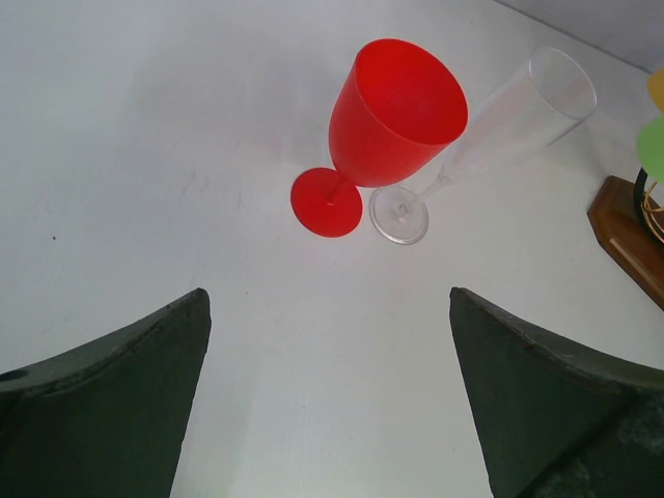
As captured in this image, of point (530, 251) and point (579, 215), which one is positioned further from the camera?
point (579, 215)

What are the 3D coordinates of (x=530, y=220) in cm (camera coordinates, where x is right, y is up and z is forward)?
(24.2, 3.6, 49.6)

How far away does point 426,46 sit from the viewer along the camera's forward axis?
1.750 feet

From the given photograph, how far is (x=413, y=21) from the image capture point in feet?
1.77

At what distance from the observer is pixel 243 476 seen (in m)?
0.30

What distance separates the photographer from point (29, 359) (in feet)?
0.93

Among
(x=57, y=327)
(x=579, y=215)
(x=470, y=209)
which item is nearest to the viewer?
(x=57, y=327)

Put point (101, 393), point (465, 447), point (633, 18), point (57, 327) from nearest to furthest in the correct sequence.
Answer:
point (101, 393) → point (57, 327) → point (465, 447) → point (633, 18)

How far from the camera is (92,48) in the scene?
371 mm

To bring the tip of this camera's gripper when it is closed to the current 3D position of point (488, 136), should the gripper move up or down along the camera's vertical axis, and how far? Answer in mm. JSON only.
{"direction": "up", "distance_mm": 96}

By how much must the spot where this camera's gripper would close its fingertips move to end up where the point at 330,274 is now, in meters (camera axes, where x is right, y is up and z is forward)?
(-0.002, -0.005, 0.232)

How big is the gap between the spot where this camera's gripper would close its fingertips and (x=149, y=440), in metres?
0.07

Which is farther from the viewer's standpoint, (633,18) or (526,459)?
(633,18)

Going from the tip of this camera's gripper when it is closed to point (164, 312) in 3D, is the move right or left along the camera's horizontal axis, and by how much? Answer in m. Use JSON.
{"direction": "left", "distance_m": 0.048}

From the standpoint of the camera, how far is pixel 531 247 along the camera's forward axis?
48.2cm

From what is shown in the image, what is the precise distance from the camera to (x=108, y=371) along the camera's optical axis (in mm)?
82

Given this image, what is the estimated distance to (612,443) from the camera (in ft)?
0.21

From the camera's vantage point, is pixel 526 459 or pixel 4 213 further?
pixel 4 213

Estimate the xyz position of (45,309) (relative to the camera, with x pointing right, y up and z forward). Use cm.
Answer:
(-21.4, -4.4, 29.5)

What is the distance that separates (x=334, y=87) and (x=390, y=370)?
311mm

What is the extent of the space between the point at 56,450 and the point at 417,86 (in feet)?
0.95

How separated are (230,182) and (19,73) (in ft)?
0.65

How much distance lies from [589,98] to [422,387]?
0.882ft

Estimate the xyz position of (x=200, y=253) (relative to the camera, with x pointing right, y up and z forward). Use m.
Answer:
(-0.115, -0.003, 0.346)

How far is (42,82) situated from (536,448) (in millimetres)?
437

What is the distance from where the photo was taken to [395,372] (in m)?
0.37

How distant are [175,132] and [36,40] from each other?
0.463 feet
